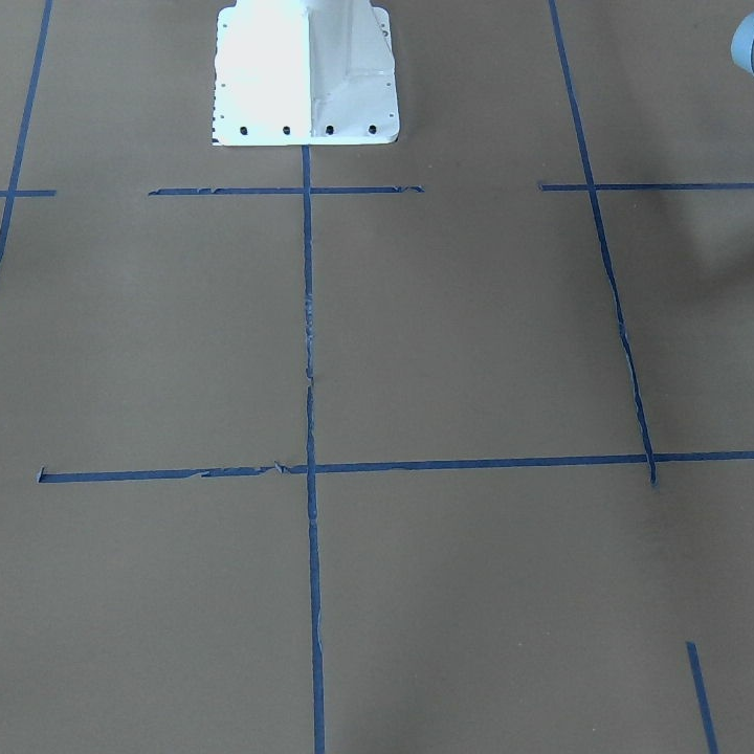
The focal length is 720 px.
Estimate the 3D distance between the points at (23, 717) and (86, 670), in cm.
7.0
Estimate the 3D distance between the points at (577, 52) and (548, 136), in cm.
17.9
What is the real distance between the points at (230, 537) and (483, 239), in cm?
50.9
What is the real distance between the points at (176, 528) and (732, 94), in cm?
103.0
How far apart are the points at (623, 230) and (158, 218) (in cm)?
63.2
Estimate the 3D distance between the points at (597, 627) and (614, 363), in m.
0.325
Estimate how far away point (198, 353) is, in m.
0.889
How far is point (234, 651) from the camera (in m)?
0.751
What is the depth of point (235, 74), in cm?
105.8
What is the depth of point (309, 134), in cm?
100.7
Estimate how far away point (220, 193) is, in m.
0.986
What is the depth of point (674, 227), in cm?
100.7
